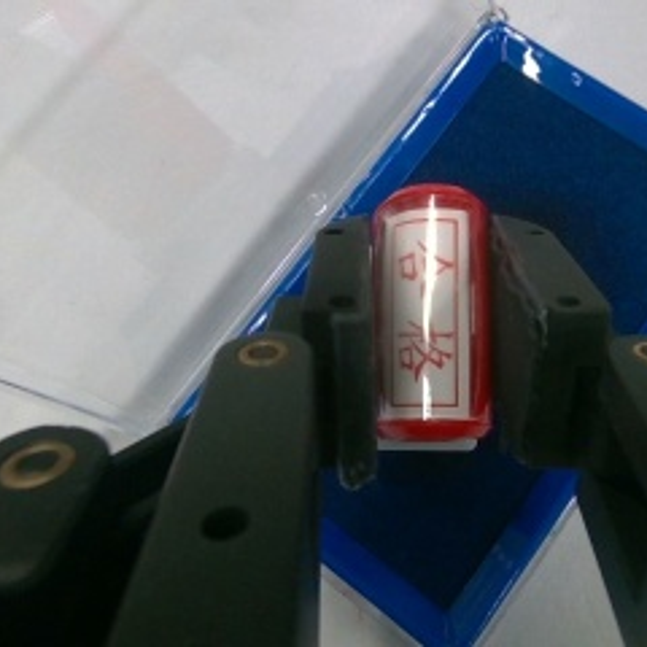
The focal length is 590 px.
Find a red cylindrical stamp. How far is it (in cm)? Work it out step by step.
Pixel: (429, 222)
Edge pixels: (428, 184), (436, 440)
Size in pixels = √((436 - 428)² + (440 - 184)²) = 256 px
Real size ≈ 4.6 cm
Distance = focal length × real size / size in pixels = 590 × 4.6 / 256 = 10.6 cm
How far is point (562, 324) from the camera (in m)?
0.082
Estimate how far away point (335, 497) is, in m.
0.131
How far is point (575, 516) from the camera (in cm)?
14.1
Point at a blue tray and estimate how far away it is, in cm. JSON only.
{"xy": [524, 133], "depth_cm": 14.6}
